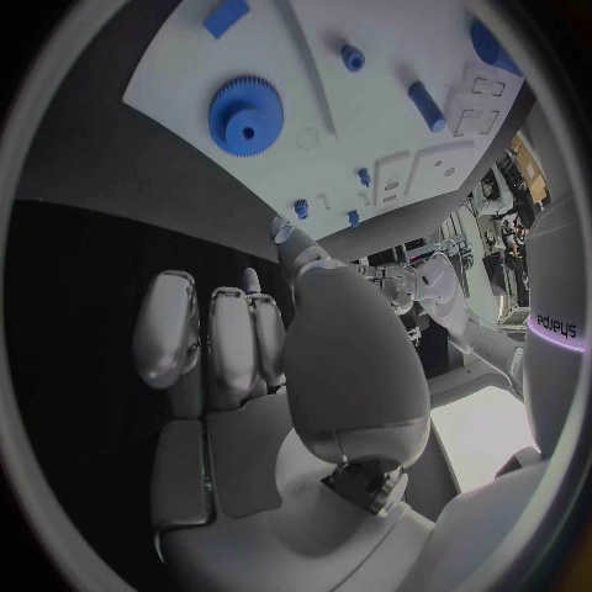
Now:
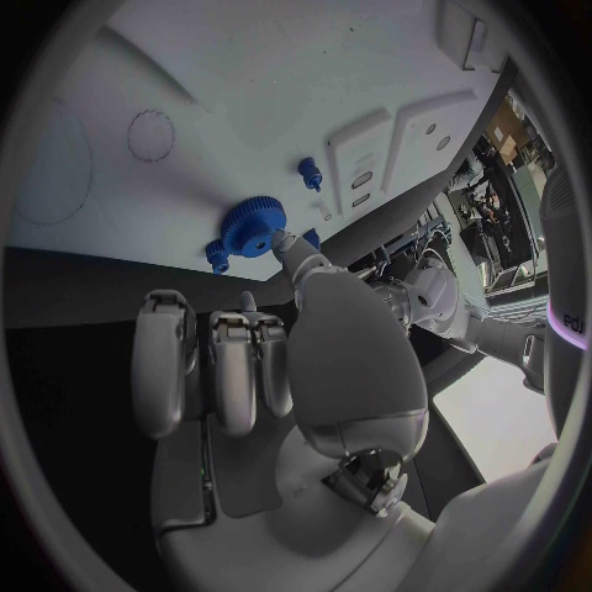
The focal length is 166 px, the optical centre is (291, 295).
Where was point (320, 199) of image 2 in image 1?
[365, 191]
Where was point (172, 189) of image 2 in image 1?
[301, 163]
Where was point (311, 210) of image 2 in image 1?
[358, 197]
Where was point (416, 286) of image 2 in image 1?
[421, 270]
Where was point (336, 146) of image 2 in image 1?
[380, 166]
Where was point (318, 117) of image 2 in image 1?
[374, 152]
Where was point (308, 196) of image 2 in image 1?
[360, 188]
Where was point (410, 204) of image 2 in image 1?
[428, 211]
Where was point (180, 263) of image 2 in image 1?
[276, 206]
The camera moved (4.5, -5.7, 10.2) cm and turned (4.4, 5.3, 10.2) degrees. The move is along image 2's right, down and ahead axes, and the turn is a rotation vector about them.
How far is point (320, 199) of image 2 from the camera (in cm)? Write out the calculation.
Match in image 1: (365, 191)
Lens distortion: too large to triangulate
Depth by eye ~ 15.9 cm
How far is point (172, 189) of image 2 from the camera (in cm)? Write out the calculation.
Match in image 1: (301, 163)
Lens distortion: too large to triangulate
Depth by eye ~ 7.5 cm
